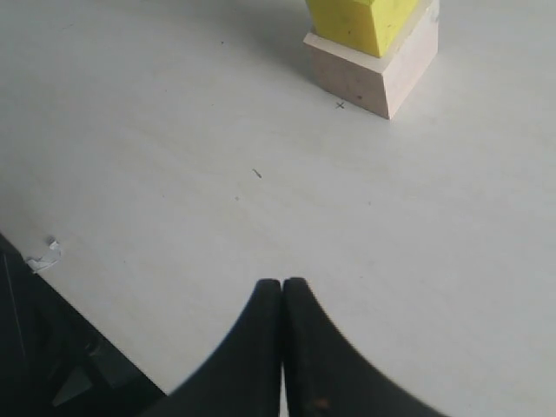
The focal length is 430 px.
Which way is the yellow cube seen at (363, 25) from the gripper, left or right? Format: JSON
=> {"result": "right"}
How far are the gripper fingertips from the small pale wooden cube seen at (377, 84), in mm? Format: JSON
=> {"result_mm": 280}
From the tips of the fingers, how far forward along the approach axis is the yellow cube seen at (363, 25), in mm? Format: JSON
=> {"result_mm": 233}
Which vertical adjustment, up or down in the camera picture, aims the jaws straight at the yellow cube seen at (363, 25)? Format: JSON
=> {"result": "up"}
